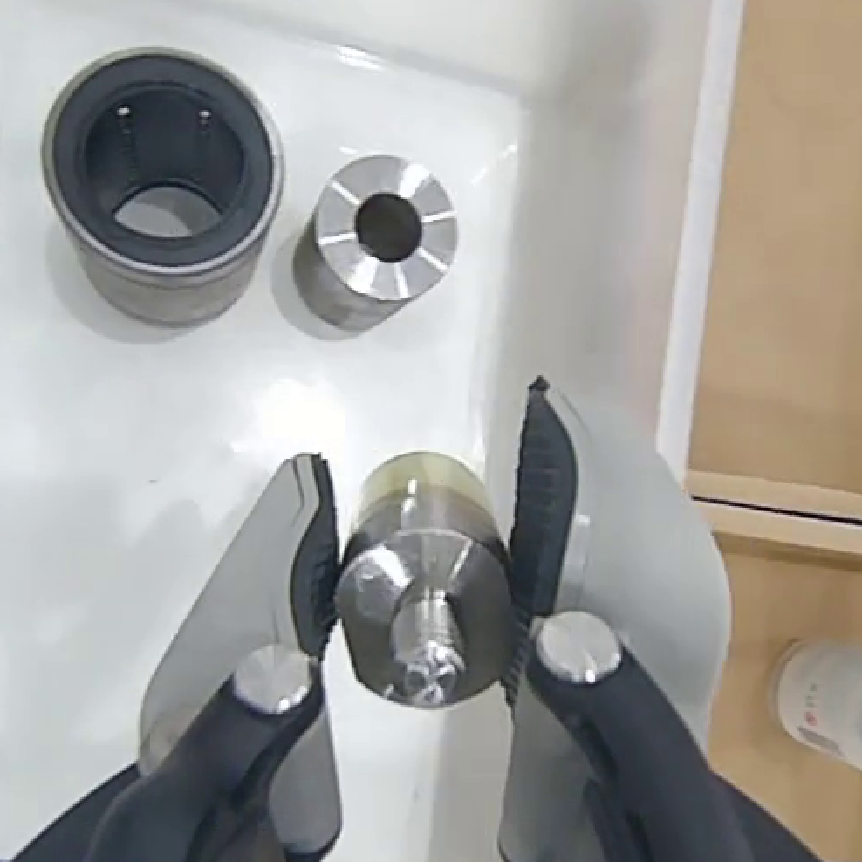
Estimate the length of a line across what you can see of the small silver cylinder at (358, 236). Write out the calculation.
Physical size ≈ 3.7 cm
Opposite edges: (312, 217), (446, 273)
Size in pixels = √((446 − 312)² + (273 − 217)²) = 145 px
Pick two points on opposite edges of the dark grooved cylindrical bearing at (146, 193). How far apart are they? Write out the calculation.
Physical size ≈ 5.0 cm
Opposite edges: (68, 231), (272, 133)
Size in pixels = √((272 − 68)² + (231 − 133)²) = 226 px
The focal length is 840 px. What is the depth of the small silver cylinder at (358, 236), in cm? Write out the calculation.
Depth = focal length × physical size / size in pixels = 840 × 3.7 / 145 = 21.4 cm
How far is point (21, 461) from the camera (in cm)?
23.8
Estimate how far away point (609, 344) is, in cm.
22.1
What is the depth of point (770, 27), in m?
0.310
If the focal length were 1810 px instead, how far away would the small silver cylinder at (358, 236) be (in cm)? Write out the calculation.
Depth = focal length × physical size / size in pixels = 1810 × 3.7 / 145 = 46.2 cm
